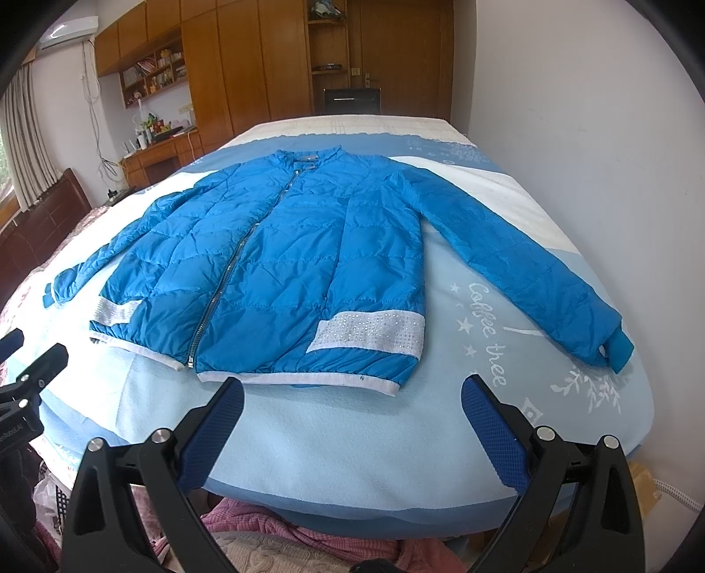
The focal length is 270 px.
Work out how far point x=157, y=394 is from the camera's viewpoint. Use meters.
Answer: ~0.206 meters
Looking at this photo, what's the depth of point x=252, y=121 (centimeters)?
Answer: ~182.7 centimeters
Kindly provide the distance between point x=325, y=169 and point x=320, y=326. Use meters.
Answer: ~0.414 meters
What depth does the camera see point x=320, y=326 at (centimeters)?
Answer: ~24.0 centimeters
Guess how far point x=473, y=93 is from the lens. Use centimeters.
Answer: ~160.8 centimeters
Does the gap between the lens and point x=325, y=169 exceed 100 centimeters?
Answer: No
